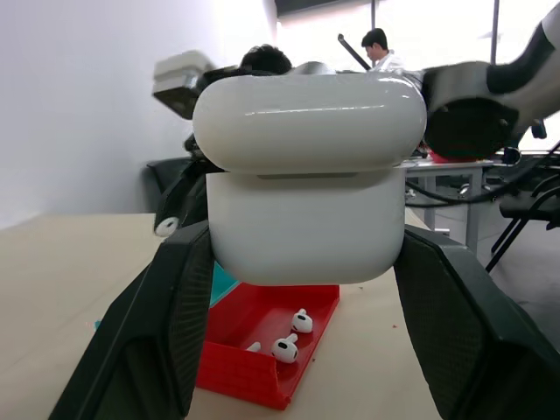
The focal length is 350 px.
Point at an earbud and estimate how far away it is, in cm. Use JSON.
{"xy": [284, 350], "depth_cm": 27.2}
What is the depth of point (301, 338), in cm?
30.3
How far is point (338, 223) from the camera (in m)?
0.084
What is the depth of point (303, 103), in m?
0.073
